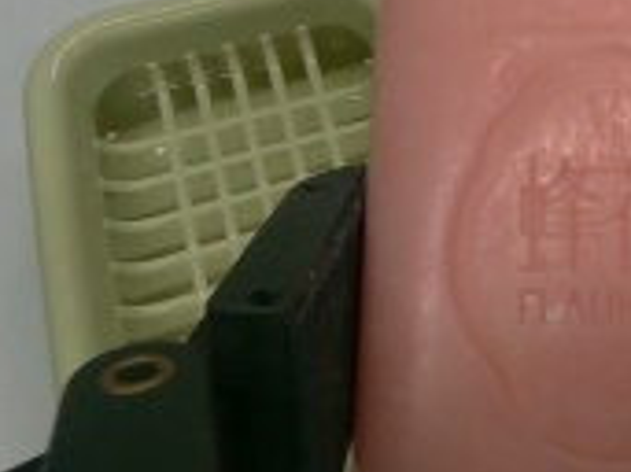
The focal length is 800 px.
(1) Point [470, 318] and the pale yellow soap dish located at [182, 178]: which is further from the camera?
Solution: pale yellow soap dish located at [182, 178]
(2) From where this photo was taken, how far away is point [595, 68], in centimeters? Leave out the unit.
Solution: 7.8
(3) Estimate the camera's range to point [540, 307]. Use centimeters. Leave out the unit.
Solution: 7.7
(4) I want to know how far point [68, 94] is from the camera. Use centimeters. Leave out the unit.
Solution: 18.6
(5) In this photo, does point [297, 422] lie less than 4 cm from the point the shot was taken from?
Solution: No
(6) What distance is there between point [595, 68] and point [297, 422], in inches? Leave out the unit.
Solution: 1.8
